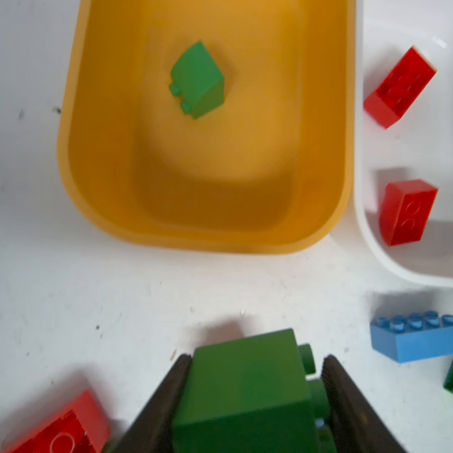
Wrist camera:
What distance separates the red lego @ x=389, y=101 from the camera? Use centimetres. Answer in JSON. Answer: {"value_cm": 22.0}
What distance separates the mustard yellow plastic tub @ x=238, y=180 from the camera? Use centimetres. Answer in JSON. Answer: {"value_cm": 20.9}
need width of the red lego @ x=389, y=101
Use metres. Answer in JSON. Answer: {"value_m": 0.030}
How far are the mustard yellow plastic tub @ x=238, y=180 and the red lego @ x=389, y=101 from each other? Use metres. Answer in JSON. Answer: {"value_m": 0.146}
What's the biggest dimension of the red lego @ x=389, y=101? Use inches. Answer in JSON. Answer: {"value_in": 2.7}
